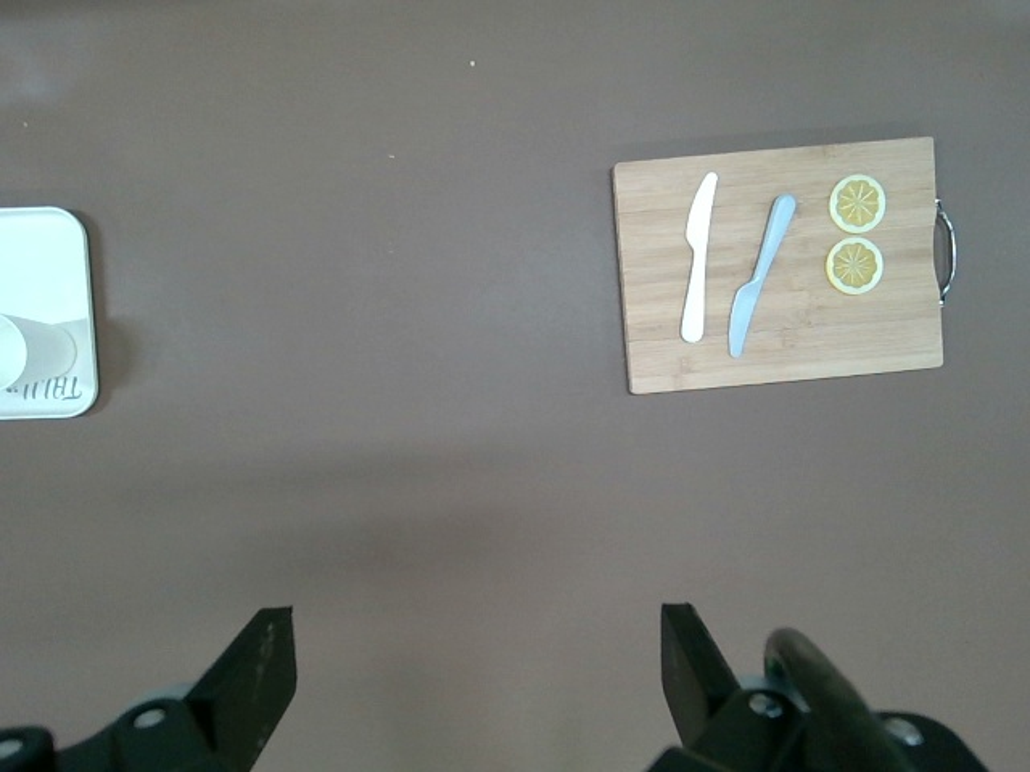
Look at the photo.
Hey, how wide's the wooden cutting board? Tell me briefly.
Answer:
From the image, the width of the wooden cutting board is estimated at 333 mm.
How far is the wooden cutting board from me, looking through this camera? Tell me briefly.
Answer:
The distance from the camera to the wooden cutting board is 653 mm.
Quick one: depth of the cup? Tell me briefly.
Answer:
The estimated depth of the cup from the camera is 598 mm.
